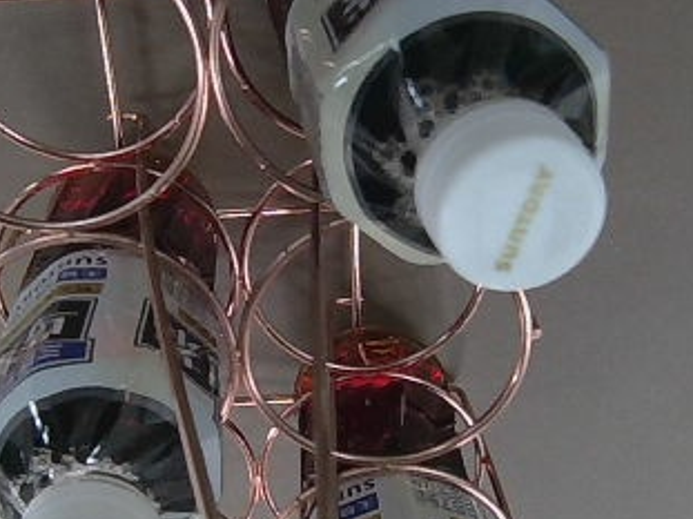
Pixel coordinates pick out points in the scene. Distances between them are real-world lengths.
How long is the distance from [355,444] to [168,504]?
0.157 m

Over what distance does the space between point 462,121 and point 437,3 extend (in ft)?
0.100

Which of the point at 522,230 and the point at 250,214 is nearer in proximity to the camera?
the point at 522,230

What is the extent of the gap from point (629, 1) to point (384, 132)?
0.201 metres

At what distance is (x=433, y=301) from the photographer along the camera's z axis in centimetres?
42.7

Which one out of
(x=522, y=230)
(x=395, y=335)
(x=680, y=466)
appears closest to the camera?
(x=522, y=230)

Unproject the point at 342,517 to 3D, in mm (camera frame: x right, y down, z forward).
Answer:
(-1, 85, 338)

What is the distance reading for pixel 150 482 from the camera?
0.753 ft

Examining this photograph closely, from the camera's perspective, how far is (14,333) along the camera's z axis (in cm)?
27.5

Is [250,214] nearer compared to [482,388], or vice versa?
[250,214]

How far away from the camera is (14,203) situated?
40.7 cm

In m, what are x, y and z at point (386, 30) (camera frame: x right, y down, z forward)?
(0.008, -0.045, 0.209)

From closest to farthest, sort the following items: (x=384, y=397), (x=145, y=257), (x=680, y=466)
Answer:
(x=145, y=257) < (x=384, y=397) < (x=680, y=466)

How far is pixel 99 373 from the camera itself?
241 mm

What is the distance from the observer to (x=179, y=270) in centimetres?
30.5

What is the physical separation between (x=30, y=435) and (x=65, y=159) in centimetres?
16.2

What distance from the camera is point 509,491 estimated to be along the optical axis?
1.543ft

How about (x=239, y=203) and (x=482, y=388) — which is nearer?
(x=239, y=203)

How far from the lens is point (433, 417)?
402mm

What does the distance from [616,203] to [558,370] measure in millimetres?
78

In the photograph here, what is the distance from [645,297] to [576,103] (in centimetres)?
24.2

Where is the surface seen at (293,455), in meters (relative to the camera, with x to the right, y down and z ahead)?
(-0.024, 0.088, 0.462)

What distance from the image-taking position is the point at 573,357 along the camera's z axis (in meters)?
0.438
